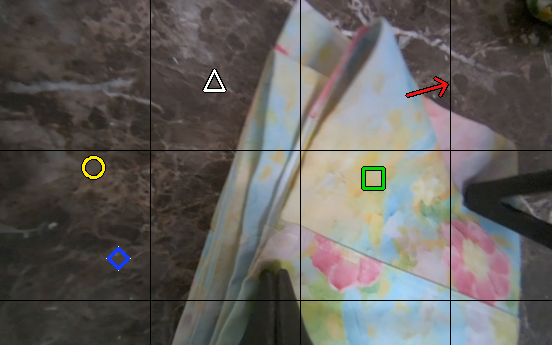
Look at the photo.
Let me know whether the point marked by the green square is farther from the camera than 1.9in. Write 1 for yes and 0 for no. 1
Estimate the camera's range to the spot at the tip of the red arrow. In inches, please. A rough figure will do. About 6in
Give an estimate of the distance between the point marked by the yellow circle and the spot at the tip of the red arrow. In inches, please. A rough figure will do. About 9in
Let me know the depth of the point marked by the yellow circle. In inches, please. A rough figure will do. About 4in
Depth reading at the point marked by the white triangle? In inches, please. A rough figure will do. About 4in
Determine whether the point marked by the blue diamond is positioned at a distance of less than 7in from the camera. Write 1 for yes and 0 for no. 1
